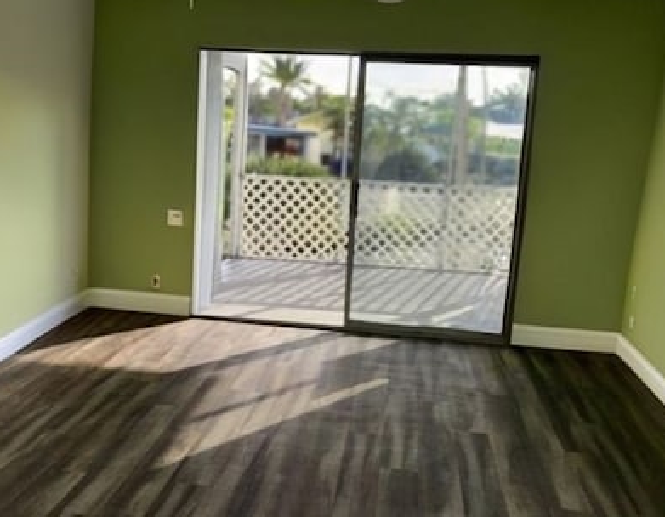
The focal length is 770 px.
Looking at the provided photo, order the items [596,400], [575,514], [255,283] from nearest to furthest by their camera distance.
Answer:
1. [575,514]
2. [596,400]
3. [255,283]

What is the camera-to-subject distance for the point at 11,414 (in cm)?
370

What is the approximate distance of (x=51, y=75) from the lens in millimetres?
4970

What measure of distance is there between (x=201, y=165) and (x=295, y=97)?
7152mm

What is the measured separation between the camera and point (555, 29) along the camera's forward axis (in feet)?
17.6

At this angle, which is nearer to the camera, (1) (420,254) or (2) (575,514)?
(2) (575,514)

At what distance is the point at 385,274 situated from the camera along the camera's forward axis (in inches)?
229

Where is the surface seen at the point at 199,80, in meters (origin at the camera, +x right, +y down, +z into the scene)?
(-0.97, -1.30, 5.64)

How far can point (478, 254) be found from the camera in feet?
18.9

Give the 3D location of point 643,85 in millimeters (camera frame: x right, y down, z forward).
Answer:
(2076, -1149, 5368)

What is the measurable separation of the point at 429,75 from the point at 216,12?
157 centimetres

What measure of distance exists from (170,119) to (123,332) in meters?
1.61

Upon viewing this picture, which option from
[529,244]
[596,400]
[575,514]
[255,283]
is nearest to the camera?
[575,514]

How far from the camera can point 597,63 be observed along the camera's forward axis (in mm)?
5372

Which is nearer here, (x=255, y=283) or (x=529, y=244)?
(x=529, y=244)

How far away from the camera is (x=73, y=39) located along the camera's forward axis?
17.3 ft

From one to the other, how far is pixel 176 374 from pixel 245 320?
1400mm

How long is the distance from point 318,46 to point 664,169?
2425mm

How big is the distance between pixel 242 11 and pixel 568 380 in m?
3.34

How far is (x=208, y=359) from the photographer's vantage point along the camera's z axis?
4.82 meters

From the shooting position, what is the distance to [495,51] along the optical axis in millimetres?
5396

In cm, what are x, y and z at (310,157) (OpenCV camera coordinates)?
(-35, -155, 1192)

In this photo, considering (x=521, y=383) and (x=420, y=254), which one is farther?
(x=420, y=254)
